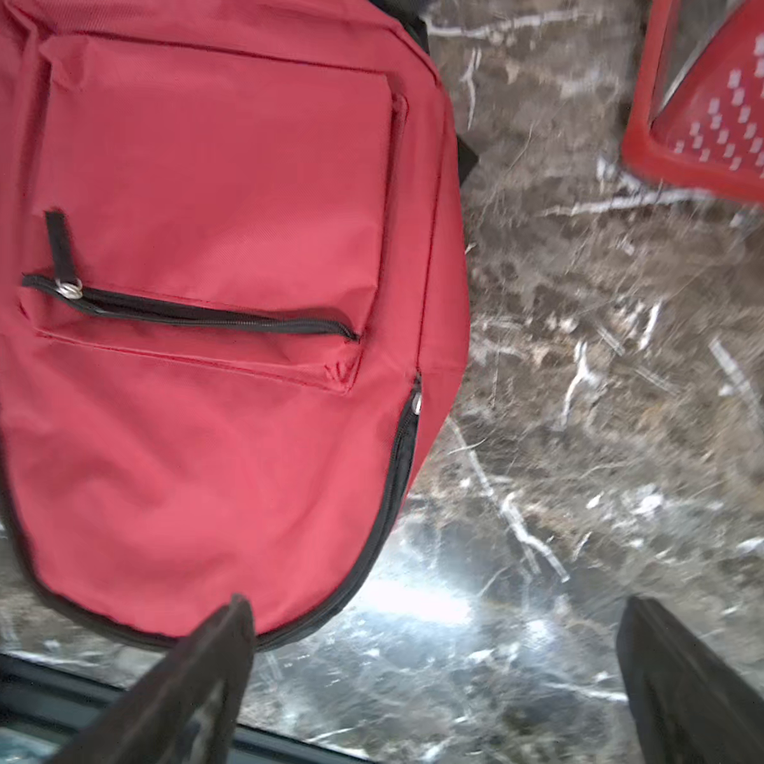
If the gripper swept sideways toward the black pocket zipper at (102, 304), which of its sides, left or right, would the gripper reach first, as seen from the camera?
right
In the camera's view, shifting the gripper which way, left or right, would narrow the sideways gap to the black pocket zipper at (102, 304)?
left
